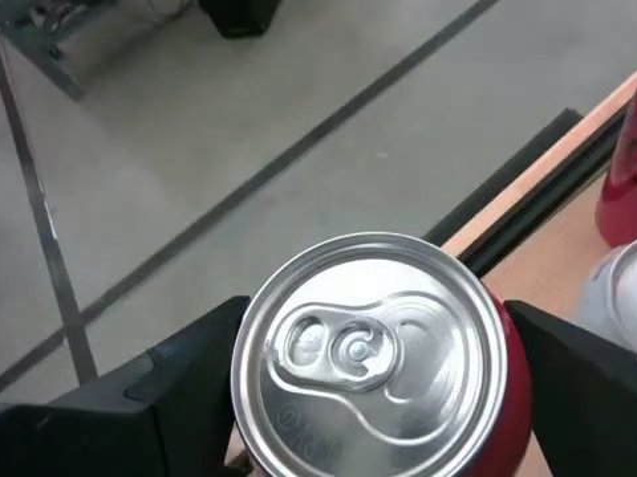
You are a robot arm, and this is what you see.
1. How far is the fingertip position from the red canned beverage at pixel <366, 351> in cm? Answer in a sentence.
It measures 2.8 cm.
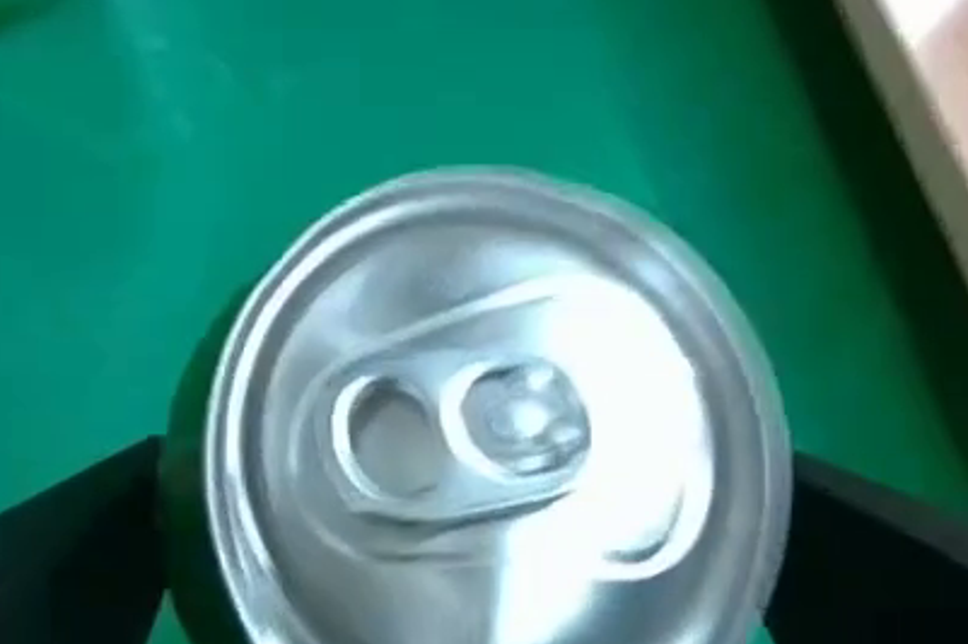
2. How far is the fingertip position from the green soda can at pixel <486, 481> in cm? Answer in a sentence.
It measures 3.9 cm.
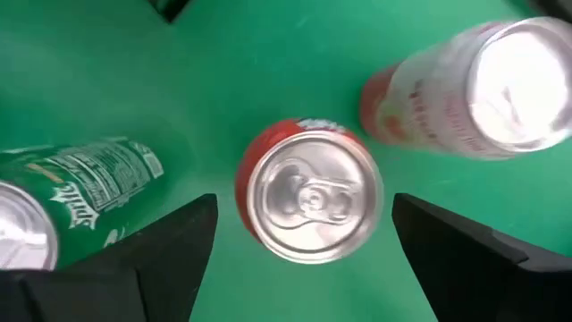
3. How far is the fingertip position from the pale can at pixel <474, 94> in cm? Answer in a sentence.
It measures 8.2 cm.
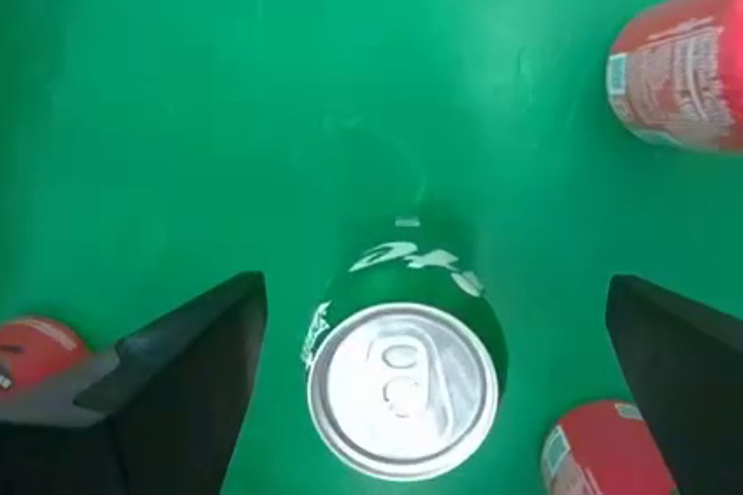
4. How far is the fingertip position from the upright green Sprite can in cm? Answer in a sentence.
It measures 5.7 cm.
